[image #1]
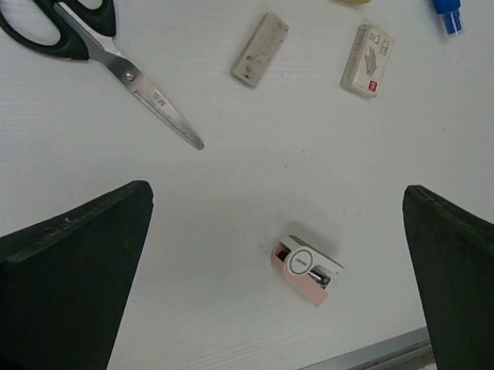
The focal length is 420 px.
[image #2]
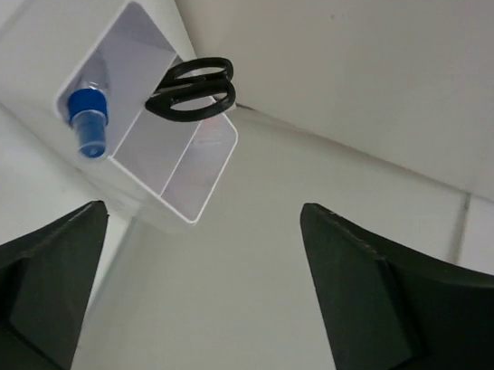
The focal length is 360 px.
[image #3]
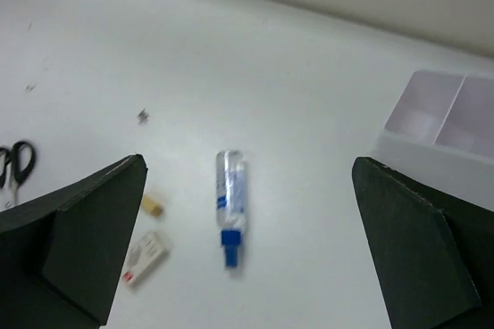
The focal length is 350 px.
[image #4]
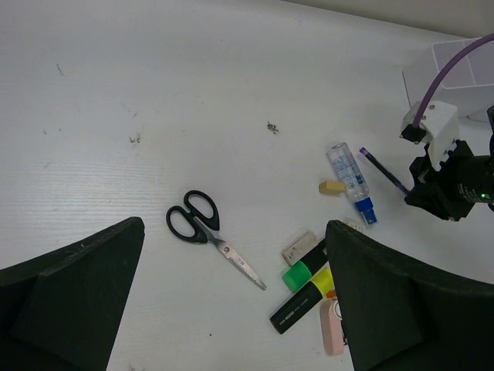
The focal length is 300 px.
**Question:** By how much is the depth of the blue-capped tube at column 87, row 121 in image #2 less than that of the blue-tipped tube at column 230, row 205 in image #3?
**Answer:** 17.9 cm

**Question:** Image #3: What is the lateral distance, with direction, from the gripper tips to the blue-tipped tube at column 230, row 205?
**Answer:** left by 1.8 cm

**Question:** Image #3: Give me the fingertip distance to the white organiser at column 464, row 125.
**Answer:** 35.3 cm

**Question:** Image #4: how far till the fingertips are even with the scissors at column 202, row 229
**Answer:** 11.9 cm

